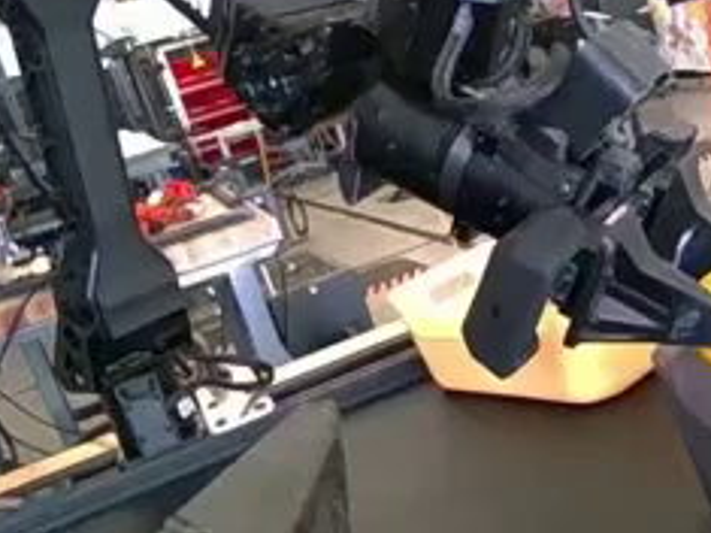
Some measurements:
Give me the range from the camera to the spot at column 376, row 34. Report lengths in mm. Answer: 448 millimeters
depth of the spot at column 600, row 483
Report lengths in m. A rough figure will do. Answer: 0.51 meters
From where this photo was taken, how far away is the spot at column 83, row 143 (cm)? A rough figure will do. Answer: 69 centimeters
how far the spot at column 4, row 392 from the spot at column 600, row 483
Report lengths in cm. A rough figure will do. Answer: 226 centimeters
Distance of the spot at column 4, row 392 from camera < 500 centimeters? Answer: Yes
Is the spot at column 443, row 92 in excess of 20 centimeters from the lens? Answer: Yes
